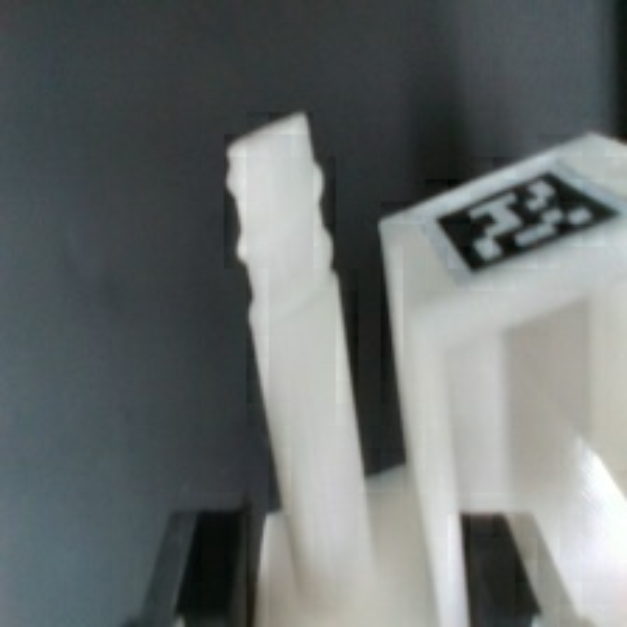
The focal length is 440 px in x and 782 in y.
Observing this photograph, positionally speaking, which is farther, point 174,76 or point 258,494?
point 258,494

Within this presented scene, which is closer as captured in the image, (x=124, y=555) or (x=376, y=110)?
(x=376, y=110)

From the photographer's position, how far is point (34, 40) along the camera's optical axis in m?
0.132

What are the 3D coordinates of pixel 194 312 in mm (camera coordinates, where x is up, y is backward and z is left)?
(-1, -145, 41)

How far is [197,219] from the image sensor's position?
14.0cm

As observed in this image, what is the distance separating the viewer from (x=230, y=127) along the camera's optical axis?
13.6 centimetres

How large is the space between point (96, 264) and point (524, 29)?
13.7cm

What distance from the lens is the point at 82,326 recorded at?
0.479 feet

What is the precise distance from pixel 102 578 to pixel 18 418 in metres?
0.043

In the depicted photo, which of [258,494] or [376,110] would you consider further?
[258,494]

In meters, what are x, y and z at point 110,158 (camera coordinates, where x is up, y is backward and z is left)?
(0.026, -0.137, 0.064)

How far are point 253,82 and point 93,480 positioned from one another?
0.095 m

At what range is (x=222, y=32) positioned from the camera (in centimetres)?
13.1

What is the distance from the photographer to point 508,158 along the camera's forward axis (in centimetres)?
13.5

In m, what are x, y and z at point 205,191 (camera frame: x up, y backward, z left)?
(0.021, -0.139, 0.035)

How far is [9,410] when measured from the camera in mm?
150

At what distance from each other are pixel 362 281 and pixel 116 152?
80mm

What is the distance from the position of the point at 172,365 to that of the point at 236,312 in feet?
0.080

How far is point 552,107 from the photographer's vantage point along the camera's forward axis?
5.22 inches

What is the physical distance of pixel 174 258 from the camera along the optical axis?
14.2cm

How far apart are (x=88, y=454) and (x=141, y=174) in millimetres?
59
